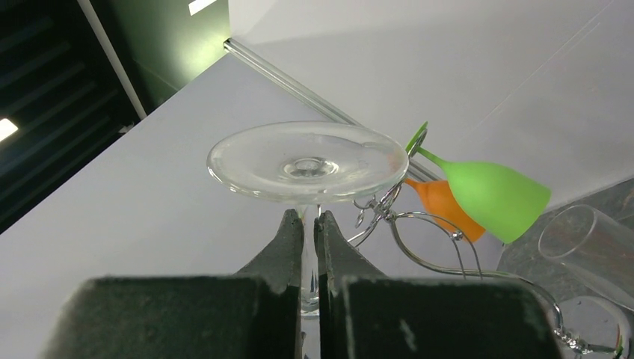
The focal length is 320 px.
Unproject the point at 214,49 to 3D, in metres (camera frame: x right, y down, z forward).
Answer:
(-0.413, -0.538, 1.323)

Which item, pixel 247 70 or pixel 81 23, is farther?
pixel 81 23

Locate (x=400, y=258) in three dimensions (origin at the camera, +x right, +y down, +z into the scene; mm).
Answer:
(210, 192, 796)

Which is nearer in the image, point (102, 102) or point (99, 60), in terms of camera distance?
point (99, 60)

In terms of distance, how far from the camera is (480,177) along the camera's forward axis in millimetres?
386

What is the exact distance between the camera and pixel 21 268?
2.106 ft

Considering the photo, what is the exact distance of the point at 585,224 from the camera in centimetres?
25.0

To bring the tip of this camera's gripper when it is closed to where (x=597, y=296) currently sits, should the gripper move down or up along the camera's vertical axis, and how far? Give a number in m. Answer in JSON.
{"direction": "down", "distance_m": 0.141}

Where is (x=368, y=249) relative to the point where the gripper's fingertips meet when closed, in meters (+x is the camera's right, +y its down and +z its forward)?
(0.133, 0.153, 0.647)

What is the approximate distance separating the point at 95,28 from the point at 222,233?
1.530 m

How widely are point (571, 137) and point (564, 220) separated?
0.419 m

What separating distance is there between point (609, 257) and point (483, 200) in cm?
14.9

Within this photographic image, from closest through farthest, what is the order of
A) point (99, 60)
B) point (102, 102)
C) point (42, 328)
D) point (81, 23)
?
point (42, 328), point (81, 23), point (99, 60), point (102, 102)

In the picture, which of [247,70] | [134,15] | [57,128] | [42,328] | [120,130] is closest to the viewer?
[42,328]

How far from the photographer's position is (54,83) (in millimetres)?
1747

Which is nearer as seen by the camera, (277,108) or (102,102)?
(277,108)

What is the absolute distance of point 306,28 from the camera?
777mm

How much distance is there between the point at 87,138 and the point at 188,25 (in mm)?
1374

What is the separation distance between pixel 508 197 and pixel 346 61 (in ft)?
1.743

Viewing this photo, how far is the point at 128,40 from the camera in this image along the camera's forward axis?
5.512ft

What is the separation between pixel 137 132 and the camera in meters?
0.808

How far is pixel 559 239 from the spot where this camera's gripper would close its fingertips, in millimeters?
238

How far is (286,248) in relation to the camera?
0.097m

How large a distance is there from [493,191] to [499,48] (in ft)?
1.049

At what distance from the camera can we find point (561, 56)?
50.5 centimetres

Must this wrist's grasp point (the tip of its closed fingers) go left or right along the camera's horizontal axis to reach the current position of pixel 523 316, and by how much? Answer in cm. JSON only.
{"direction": "right", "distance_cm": 2.2}

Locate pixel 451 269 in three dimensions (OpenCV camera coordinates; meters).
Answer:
(0.193, 0.126, 0.457)
